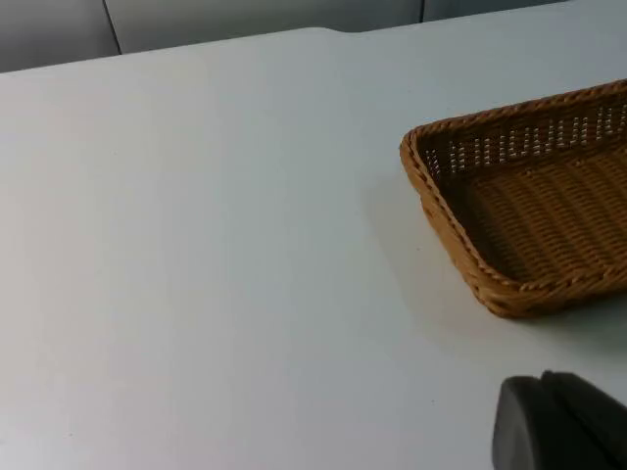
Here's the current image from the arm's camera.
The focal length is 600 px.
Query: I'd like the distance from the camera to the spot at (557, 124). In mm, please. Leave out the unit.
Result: 550
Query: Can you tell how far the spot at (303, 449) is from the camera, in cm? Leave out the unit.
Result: 39.4
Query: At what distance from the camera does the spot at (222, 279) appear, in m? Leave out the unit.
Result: 0.488
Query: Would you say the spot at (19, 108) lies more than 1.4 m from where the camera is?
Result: No
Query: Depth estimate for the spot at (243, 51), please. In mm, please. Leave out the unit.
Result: 718
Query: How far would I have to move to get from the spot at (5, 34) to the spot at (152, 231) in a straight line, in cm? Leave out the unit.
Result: 40.6
